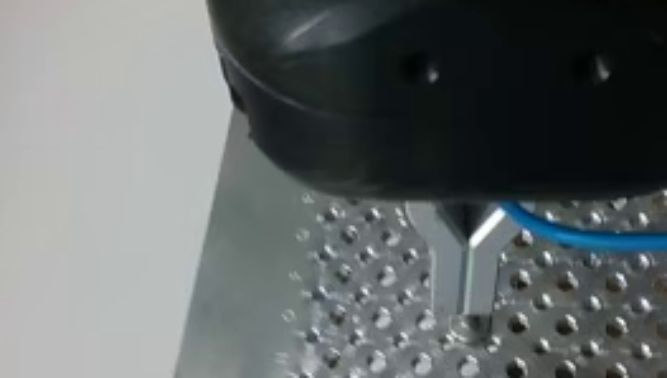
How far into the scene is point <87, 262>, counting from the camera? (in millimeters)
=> That's 397 mm.
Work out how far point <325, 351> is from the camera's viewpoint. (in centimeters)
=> Somewhere near 34.1 cm.
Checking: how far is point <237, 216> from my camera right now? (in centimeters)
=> Around 38.6 cm.
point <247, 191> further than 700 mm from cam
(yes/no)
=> No.
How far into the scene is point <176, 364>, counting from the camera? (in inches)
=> I'd estimate 14.0 in.
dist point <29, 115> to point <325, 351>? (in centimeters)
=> approx 22.8 cm
